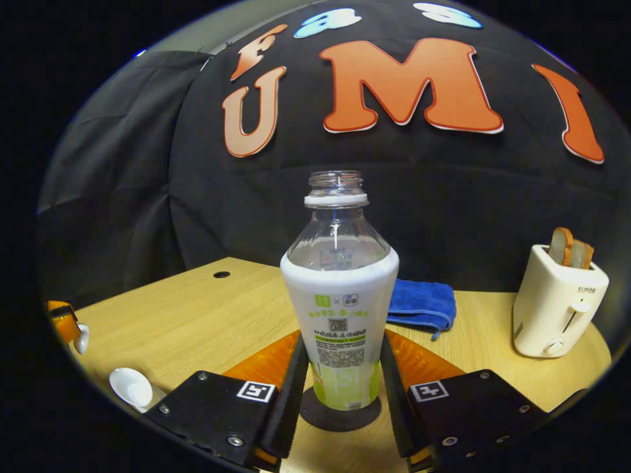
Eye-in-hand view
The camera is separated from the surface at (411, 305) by 29.3 centimeters.
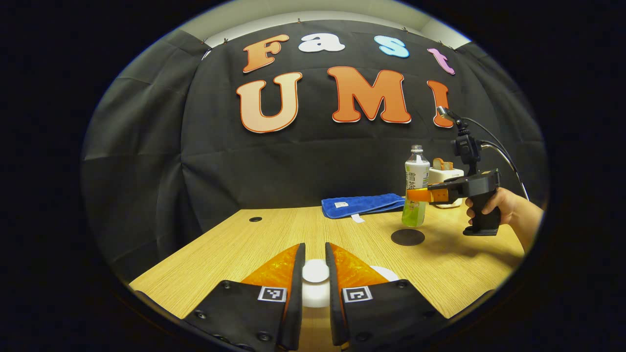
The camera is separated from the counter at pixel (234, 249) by 34.7 centimeters.
